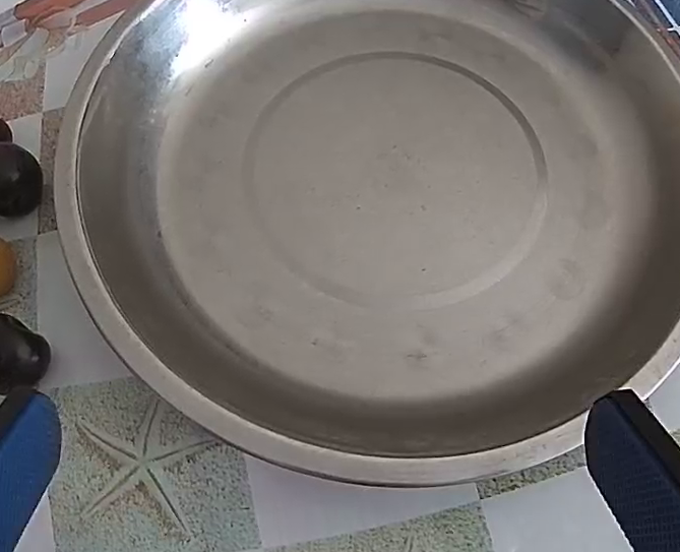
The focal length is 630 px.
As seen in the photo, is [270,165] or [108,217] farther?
[270,165]

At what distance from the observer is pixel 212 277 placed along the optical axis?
0.207 metres

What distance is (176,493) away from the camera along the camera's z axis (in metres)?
0.178

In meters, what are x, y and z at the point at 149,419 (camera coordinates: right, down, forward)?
(-0.059, 0.046, 0.187)

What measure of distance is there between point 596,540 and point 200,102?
0.213 m

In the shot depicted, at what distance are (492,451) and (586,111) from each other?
150 millimetres

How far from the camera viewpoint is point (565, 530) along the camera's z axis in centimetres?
17.1

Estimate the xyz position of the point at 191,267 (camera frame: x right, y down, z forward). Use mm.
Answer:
(-50, -2, 208)

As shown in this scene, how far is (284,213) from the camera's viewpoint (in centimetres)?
21.8

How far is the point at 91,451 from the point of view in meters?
0.182

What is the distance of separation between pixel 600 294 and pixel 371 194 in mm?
88

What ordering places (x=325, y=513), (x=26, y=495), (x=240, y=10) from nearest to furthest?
(x=26, y=495)
(x=325, y=513)
(x=240, y=10)

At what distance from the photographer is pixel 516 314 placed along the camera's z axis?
201 millimetres

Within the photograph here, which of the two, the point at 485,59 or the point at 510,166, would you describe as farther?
the point at 485,59

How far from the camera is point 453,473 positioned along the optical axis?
149 millimetres

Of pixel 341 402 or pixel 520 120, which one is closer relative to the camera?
pixel 341 402

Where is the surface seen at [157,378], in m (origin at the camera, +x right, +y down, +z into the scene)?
(-0.048, 0.028, 0.160)

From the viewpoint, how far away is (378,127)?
0.763ft

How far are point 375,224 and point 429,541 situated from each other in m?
0.107

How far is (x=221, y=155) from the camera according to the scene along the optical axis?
8.93 inches

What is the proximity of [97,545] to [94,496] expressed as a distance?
1.6 cm

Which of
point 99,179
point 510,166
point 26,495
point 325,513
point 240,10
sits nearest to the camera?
point 26,495

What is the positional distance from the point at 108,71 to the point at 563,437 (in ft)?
0.632
